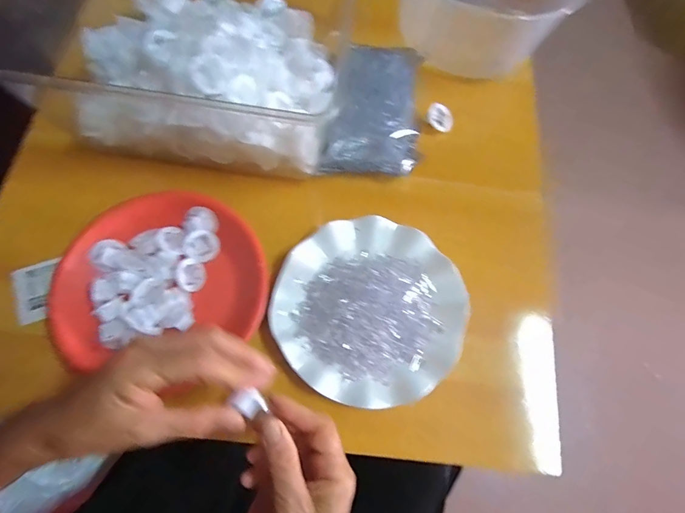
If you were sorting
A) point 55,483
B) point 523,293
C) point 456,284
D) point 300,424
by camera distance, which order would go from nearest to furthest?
point 300,424 < point 456,284 < point 523,293 < point 55,483

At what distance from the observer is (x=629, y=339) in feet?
3.076

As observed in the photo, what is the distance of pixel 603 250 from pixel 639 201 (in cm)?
15.7

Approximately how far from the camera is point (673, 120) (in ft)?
4.130

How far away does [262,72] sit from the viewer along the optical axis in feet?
1.218

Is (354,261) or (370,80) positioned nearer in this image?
(354,261)

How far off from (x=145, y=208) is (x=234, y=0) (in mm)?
310

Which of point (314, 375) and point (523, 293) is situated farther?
point (523, 293)

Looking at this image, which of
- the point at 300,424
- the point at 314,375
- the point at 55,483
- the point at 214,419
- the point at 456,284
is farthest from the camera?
the point at 55,483

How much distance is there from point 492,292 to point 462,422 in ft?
0.494

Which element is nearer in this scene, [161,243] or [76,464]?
[161,243]

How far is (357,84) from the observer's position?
1.458 ft

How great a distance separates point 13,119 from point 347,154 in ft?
1.502

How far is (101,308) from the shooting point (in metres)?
0.355

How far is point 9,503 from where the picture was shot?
1.547ft

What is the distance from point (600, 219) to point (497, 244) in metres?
0.811

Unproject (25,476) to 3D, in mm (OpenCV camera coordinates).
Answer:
(-397, 276, 482)

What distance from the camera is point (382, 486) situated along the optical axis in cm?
40.8

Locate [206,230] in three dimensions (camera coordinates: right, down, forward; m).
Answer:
(-0.140, -0.027, 0.396)

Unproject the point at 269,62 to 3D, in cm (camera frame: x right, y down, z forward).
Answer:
(-7.3, -19.3, 38.1)

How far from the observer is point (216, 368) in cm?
24.0

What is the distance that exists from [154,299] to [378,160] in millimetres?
273

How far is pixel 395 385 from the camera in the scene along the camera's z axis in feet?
1.182
